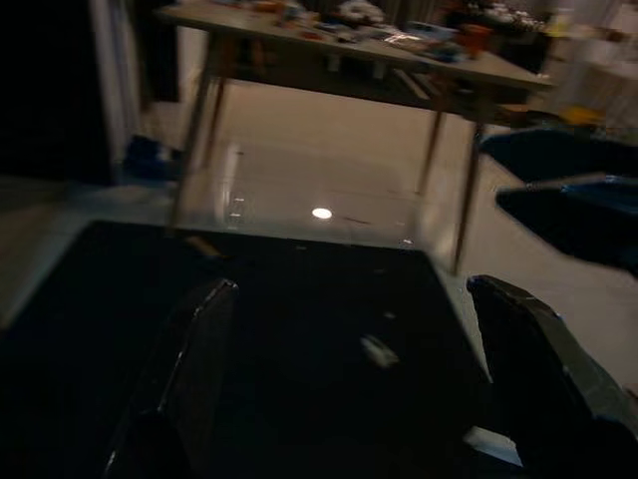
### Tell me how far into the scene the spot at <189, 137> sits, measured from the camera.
126.5 cm

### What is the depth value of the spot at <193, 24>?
104.7 cm

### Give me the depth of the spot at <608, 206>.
14.4 cm

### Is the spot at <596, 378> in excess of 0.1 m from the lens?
no

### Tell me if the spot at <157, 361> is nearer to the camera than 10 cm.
yes

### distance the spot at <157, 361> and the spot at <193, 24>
117.2 cm

